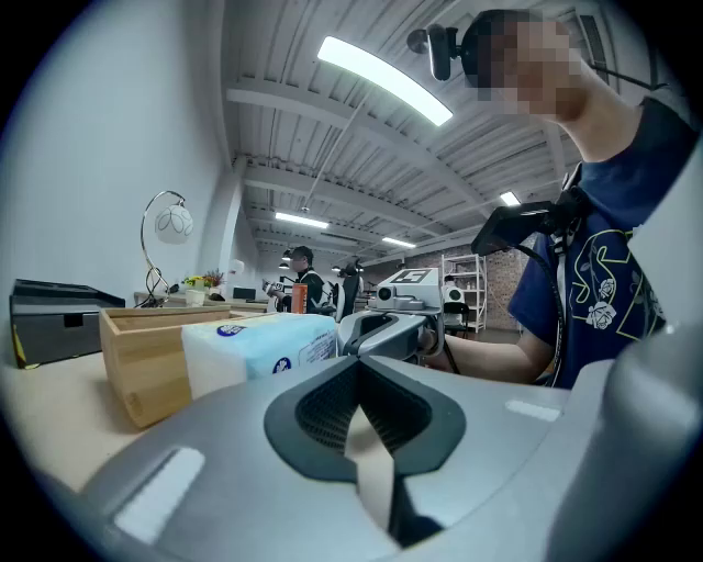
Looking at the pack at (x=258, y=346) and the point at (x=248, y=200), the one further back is the point at (x=248, y=200).
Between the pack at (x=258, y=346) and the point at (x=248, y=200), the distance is 4.08 meters.
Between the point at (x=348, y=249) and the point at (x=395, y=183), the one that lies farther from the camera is the point at (x=348, y=249).
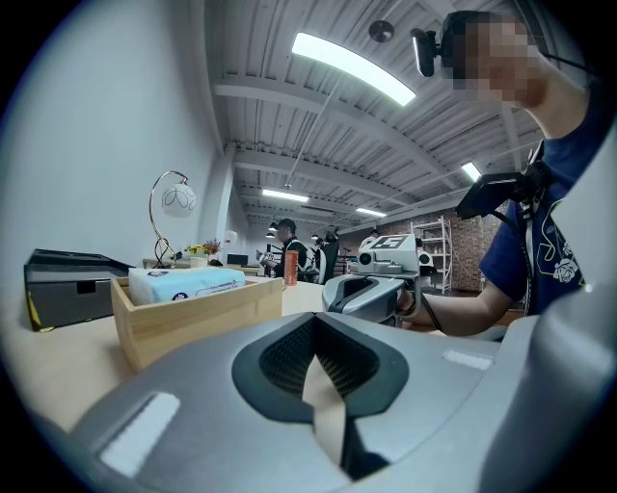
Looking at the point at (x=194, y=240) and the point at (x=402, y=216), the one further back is the point at (x=402, y=216).
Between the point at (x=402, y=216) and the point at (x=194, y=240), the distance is 5.05 meters.
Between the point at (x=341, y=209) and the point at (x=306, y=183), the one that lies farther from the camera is the point at (x=341, y=209).
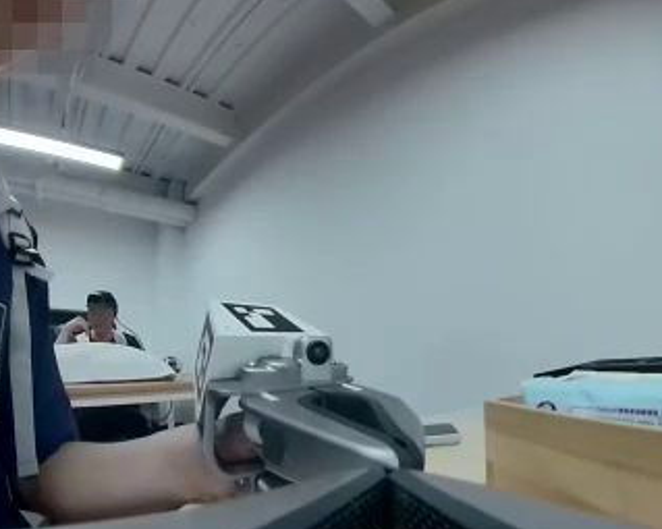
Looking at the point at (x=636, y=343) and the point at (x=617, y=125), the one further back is the point at (x=617, y=125).
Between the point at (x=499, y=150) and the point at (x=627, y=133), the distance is 0.46 meters.
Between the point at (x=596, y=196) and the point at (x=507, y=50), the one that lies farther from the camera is the point at (x=507, y=50).
